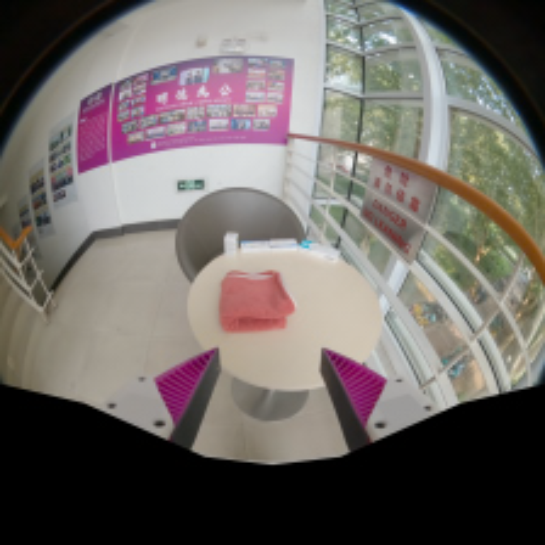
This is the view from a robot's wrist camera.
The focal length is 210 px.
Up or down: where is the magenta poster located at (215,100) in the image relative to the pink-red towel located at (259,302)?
up

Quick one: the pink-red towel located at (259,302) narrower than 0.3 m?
yes

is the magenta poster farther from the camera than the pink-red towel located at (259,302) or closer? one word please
farther

